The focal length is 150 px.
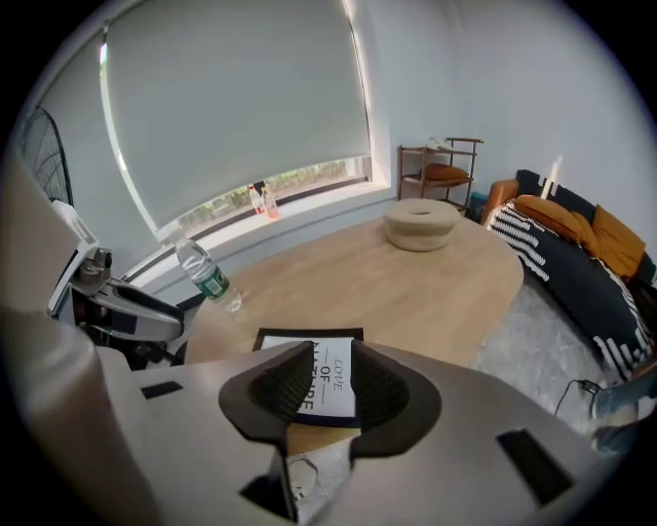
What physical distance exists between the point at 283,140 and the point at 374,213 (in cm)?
95.9

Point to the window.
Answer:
[317,178]

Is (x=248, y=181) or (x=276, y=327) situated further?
(x=248, y=181)

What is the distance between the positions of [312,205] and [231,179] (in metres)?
0.64

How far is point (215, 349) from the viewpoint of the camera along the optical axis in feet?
0.94

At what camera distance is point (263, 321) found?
13.32 inches

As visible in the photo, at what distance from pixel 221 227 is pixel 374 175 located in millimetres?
1489

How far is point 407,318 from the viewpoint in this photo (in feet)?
0.95

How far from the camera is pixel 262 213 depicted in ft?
3.67

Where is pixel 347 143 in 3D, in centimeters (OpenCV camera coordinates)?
(13.4, -101.0, 111.3)

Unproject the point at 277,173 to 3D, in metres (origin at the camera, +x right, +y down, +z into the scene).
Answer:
(-0.409, -0.686, 1.049)

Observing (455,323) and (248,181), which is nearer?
(455,323)

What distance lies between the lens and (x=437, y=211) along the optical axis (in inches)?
16.22

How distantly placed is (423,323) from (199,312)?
605mm

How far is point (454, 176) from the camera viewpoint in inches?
41.17

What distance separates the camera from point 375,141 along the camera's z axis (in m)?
1.12

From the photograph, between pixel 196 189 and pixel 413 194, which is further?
pixel 413 194

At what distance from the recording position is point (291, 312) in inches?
13.60
